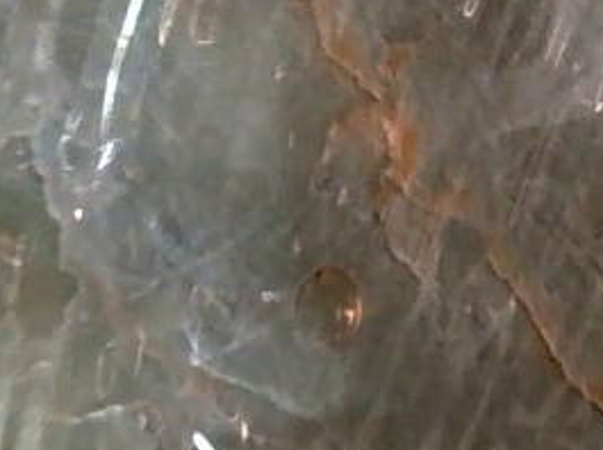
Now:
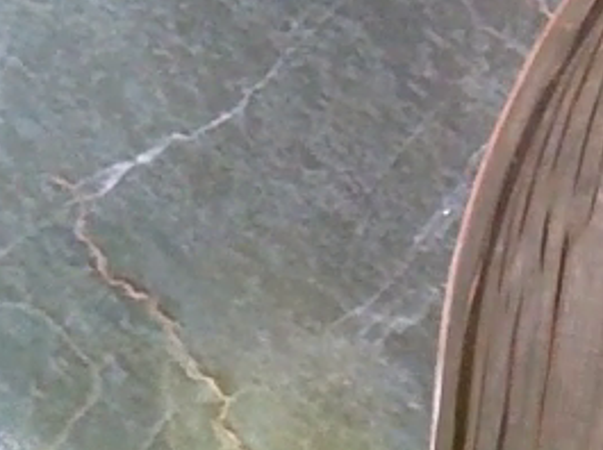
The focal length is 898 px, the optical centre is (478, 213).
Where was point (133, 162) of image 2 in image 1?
out of view
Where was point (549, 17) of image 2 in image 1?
out of view
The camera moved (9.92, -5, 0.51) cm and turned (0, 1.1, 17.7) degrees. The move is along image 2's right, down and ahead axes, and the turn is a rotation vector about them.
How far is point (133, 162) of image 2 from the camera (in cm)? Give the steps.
Match in image 1: out of view, so can't triangulate
Estimated depth ~ 8.4 cm
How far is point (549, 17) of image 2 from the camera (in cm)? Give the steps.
Match in image 1: out of view, so can't triangulate
Estimated depth ~ 8.8 cm
